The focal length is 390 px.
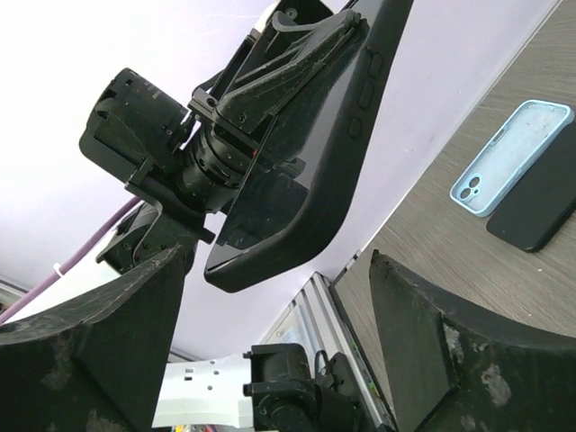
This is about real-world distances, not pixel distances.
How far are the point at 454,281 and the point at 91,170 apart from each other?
0.555 meters

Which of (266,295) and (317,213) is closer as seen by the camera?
(317,213)

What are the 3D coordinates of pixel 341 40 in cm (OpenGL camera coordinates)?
(2.1, 6.8, -15.1)

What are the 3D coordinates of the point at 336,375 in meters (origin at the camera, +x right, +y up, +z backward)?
(0.065, -0.218, -0.530)

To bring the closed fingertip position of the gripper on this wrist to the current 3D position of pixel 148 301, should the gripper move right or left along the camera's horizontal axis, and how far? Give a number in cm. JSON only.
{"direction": "left", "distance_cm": 3.5}

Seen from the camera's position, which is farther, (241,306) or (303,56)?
(241,306)

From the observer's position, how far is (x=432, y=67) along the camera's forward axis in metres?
0.637

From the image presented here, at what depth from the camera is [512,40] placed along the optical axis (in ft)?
2.060

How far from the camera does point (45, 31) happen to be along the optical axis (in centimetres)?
53.7

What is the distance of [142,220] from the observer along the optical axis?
0.309 metres

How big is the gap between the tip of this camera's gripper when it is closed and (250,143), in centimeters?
8.3

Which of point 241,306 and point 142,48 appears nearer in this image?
point 142,48

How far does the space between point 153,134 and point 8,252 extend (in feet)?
1.760

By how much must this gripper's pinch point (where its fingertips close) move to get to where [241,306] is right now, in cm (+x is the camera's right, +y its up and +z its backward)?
(-8.6, -15.9, -60.9)

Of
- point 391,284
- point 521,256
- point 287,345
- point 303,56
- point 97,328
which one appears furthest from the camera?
point 287,345

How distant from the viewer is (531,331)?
0.078 metres

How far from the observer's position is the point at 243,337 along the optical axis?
2.578 feet

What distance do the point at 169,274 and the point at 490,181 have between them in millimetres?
454

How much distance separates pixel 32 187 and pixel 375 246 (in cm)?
55.7

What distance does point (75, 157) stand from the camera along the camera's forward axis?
0.605 meters

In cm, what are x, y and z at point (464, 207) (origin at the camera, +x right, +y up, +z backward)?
(22.0, 1.1, -48.5)

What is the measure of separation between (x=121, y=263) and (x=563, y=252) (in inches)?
15.38

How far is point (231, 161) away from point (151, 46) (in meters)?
0.408

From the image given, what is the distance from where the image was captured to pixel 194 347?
77.6cm

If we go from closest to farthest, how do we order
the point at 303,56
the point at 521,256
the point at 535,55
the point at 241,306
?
the point at 303,56 < the point at 521,256 < the point at 535,55 < the point at 241,306

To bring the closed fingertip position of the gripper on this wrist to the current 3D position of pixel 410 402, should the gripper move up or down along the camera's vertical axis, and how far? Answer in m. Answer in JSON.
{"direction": "down", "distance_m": 0.032}

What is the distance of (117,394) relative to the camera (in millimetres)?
91
